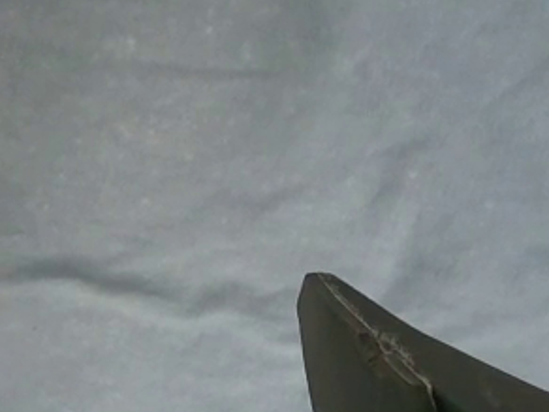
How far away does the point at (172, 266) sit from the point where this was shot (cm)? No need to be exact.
Maybe 30 cm.
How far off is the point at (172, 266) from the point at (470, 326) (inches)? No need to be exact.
Best guess: 5 in.
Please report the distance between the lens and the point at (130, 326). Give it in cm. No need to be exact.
It's about 31 cm away.
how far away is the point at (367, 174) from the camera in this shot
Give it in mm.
Roughly 297 mm from the viewpoint.
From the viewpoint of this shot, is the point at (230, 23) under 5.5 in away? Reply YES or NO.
NO
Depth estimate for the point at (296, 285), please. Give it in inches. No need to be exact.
About 12 in from the camera.
